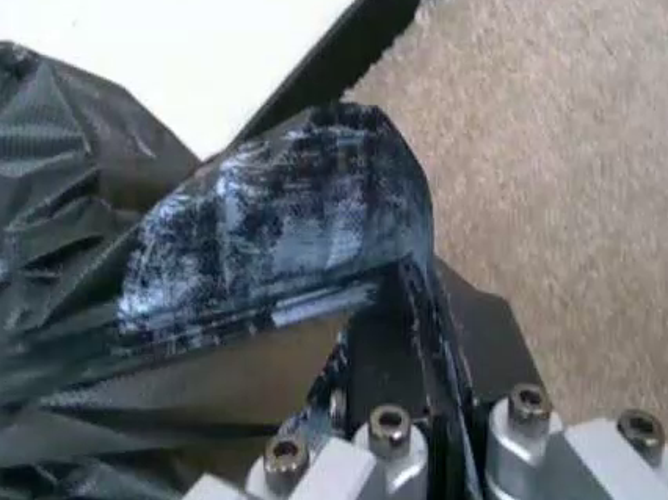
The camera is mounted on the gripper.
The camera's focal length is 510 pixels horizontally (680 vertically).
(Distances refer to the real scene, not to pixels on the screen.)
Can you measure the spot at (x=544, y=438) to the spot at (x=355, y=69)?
approx. 463 millimeters
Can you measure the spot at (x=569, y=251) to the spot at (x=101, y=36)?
approx. 409 millimeters
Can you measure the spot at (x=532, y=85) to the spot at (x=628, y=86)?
approx. 70 millimeters
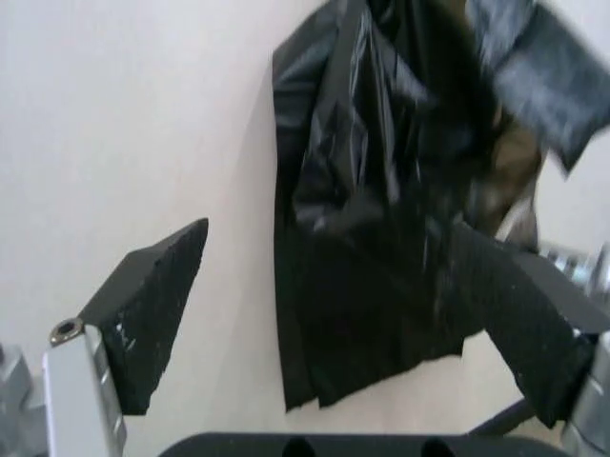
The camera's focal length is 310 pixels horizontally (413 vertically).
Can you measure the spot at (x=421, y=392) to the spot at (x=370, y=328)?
approx. 270 millimeters
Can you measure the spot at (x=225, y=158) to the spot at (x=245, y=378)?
approx. 255 millimeters
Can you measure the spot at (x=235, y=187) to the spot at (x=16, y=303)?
approx. 269 millimeters
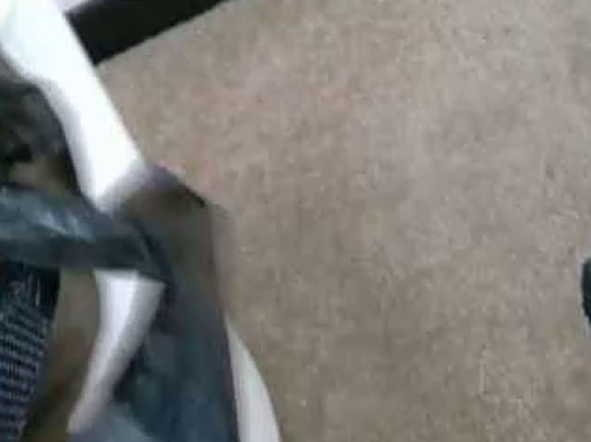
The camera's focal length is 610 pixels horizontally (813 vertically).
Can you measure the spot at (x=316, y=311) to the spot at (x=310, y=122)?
approx. 124 millimeters
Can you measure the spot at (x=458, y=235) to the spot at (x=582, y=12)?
approx. 146 millimeters
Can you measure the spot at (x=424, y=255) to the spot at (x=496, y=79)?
approx. 109 millimeters
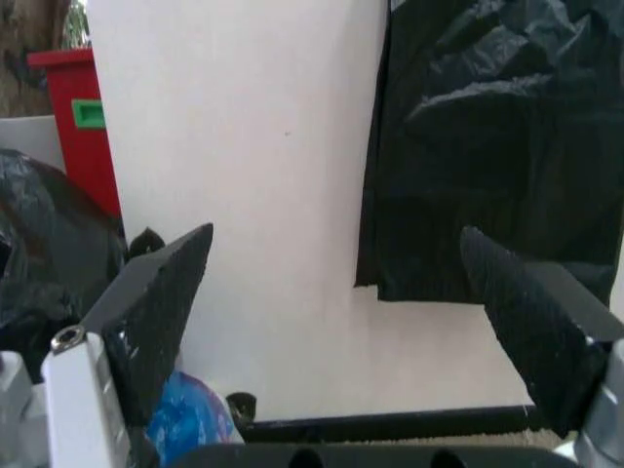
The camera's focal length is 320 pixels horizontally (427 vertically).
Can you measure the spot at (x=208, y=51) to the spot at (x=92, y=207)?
approx. 274 millimeters
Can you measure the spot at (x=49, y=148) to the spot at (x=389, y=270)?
approx. 716 millimeters
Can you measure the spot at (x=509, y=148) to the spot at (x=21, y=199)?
approx. 637 millimeters
